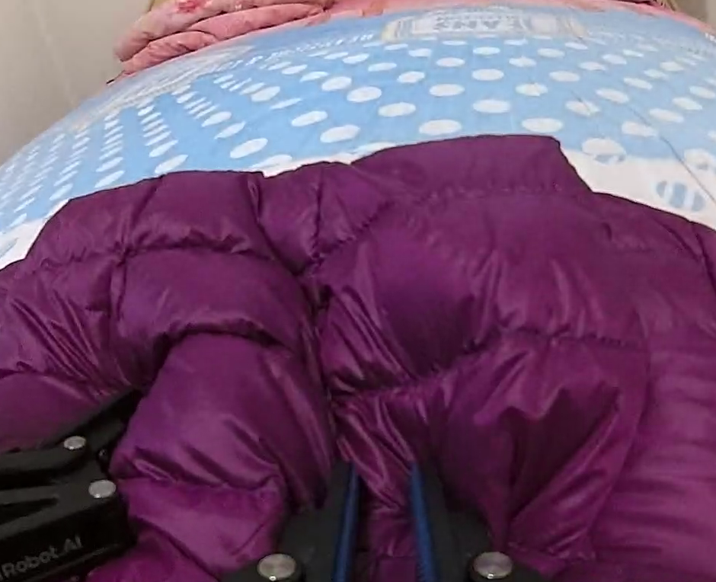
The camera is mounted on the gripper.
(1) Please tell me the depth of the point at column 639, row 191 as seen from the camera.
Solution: About 21.2cm.
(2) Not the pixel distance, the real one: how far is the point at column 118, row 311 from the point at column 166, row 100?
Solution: About 56.9cm.
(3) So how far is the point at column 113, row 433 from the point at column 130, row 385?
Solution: About 2.1cm.
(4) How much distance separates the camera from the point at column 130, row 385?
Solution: About 13.4cm.
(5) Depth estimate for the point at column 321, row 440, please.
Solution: About 10.8cm.
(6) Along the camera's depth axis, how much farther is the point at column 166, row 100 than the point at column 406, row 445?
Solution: About 48.4cm.
